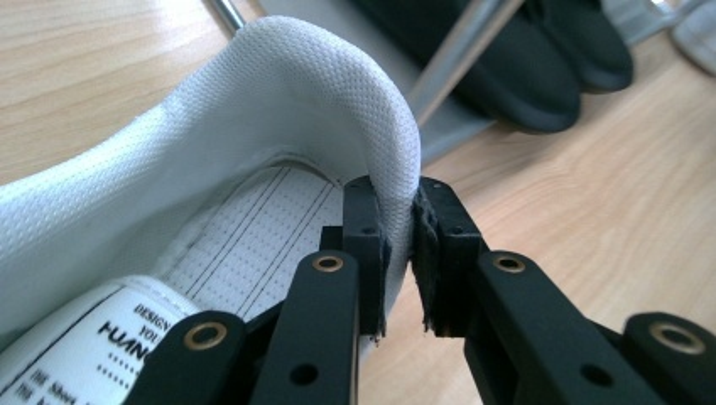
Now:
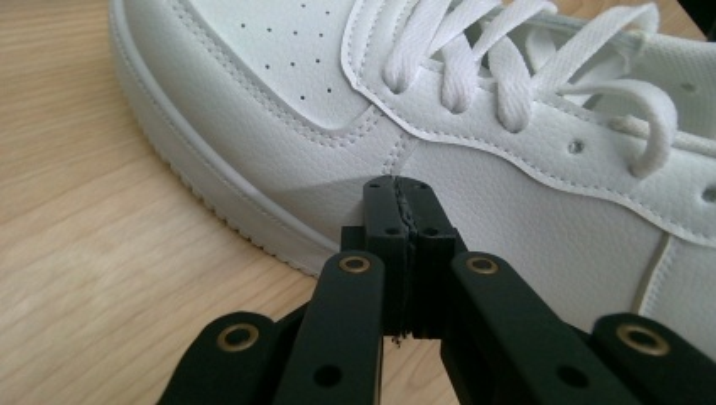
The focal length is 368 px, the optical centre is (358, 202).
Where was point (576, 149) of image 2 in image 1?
out of view
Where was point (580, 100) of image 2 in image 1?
out of view
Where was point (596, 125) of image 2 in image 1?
out of view
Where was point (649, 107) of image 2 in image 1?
out of view
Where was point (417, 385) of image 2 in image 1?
out of view
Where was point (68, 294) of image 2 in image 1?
out of view
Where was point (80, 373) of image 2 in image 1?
out of view
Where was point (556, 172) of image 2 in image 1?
out of view
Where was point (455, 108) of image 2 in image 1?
out of view
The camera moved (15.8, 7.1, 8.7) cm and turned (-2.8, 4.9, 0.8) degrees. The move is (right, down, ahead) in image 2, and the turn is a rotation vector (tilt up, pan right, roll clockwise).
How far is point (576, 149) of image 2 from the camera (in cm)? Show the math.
Same point in image 1: out of view, so can't triangulate
Depth by eye ≈ 10.1 cm
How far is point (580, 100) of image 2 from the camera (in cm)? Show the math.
Same point in image 1: out of view, so can't triangulate
Depth by eye ≈ 10.5 cm
